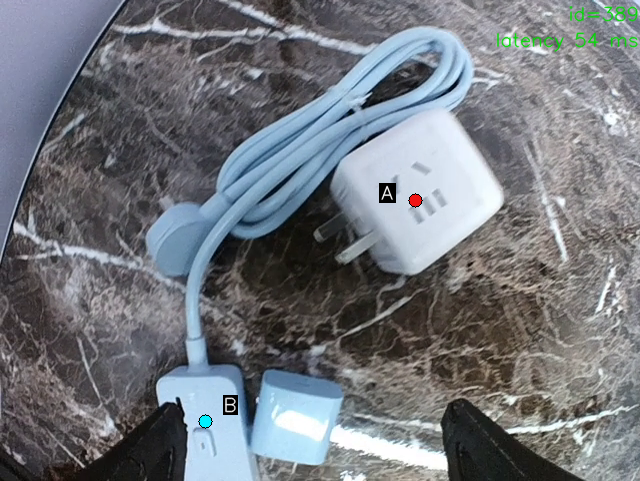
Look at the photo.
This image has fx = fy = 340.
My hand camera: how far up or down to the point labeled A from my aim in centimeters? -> Offset is 4.8 cm up.
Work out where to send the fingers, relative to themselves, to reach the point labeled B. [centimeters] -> 5.7 cm to the left, 5.8 cm down and 4.0 cm forward, relative to the hand.
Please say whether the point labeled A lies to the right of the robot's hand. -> yes
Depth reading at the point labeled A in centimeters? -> 13.2 cm or so.
